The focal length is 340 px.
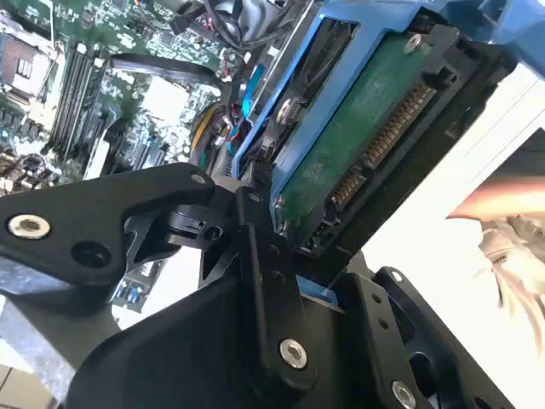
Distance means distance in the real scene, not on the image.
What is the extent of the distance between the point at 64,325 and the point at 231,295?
0.033 metres

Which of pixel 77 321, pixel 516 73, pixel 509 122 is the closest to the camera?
pixel 77 321

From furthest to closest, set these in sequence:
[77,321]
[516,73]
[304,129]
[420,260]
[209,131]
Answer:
[420,260], [516,73], [209,131], [304,129], [77,321]

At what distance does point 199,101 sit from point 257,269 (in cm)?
37.2

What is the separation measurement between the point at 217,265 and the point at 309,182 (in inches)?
1.66

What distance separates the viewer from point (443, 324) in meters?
0.101

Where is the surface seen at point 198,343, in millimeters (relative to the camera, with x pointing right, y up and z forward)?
(-14, -27, 64)

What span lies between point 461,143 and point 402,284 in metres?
0.424

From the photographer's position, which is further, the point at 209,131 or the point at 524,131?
the point at 524,131

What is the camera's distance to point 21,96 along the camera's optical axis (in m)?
0.404

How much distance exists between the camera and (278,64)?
0.273 m

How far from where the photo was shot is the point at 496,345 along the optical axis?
564mm

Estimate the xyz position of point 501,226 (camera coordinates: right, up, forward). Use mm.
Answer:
(458, -45, 665)

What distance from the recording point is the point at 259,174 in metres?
0.142

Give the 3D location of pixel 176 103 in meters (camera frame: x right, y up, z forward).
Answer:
(-0.116, 0.122, 0.410)

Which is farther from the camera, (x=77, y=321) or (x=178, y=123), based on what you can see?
(x=178, y=123)

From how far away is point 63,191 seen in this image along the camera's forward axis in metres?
0.075

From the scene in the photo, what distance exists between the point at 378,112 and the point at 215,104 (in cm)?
28.9

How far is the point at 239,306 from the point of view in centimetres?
7.6

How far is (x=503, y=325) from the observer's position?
1.860 ft

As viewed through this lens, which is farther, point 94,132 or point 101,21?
point 94,132

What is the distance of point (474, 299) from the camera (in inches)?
23.41

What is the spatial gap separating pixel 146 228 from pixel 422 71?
0.278 ft
